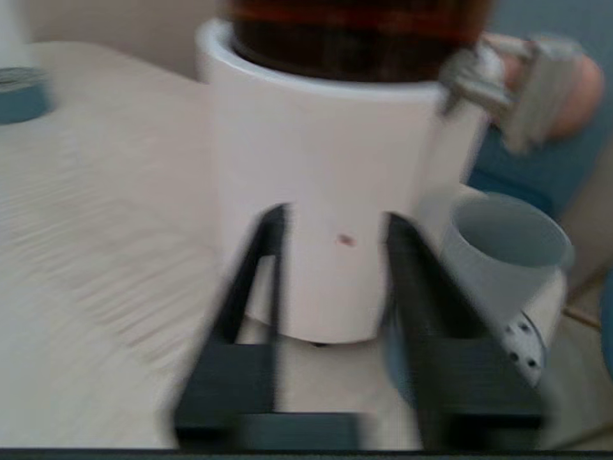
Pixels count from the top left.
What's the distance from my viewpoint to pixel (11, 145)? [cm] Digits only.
60.7
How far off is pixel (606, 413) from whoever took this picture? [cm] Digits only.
114.9
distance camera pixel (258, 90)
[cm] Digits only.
23.7
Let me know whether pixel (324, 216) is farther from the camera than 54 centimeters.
no
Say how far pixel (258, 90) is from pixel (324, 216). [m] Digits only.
0.088
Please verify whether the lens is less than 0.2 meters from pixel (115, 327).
no
